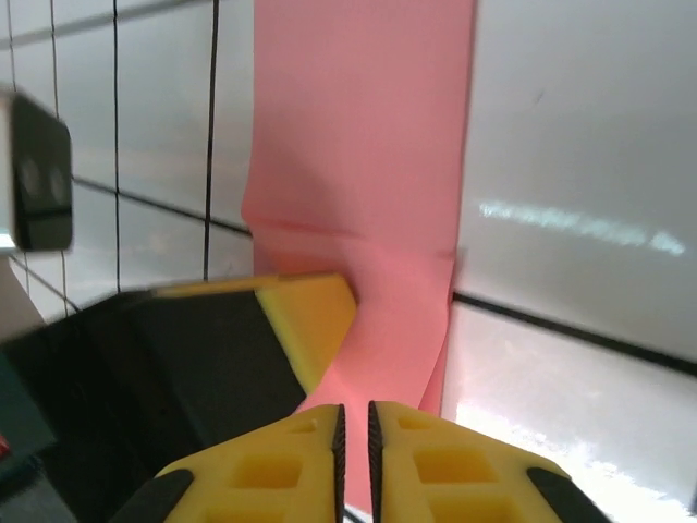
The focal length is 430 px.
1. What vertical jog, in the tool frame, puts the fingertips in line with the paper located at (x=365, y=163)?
The TCP, moving up or down in gripper coordinates to center on the paper located at (x=365, y=163), needs to go 3.8 centimetres up.
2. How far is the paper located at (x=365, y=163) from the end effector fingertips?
The fingertips are 8.7 centimetres from the paper located at (x=365, y=163).
